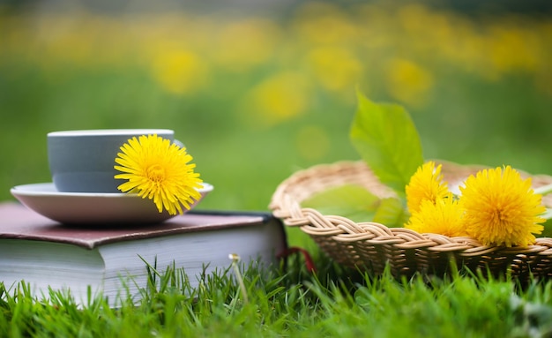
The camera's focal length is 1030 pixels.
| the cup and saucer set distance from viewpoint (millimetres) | 716 |
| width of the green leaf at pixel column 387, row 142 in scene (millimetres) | 46 |
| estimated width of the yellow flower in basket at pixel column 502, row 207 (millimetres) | 57 |
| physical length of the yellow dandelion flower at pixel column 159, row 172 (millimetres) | 63 |
